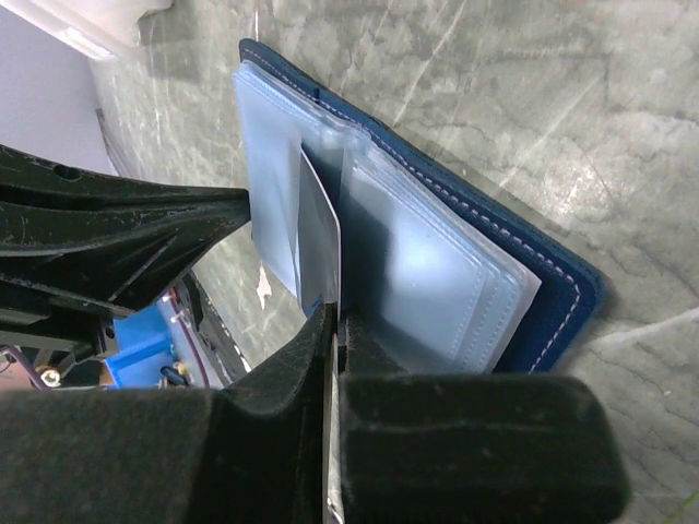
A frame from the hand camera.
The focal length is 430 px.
[request] Tell me the distance from the camera to the spot at pixel x=680, y=236. Answer in inches. Just the number.
[reply] 2.8
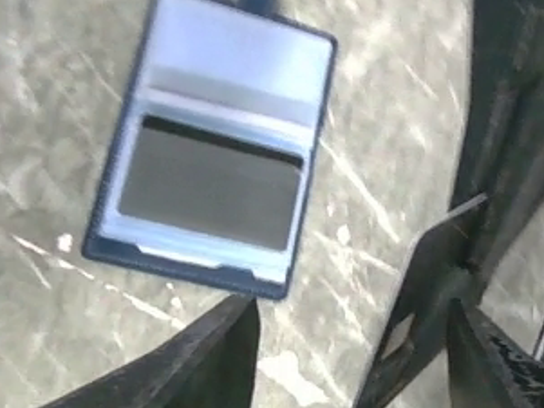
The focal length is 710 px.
[request] Tell me the distance from the camera to the spot at pixel x=365, y=241. Answer in inches. Just the number.
[reply] 15.5
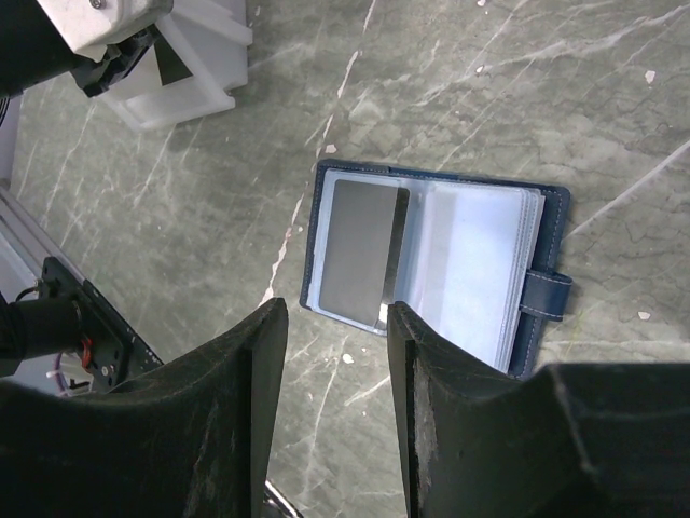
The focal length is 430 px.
[request] Tell me the distance from the camera to the spot at pixel x=302, y=340. Answer in inches. Just the number.
[reply] 12.2
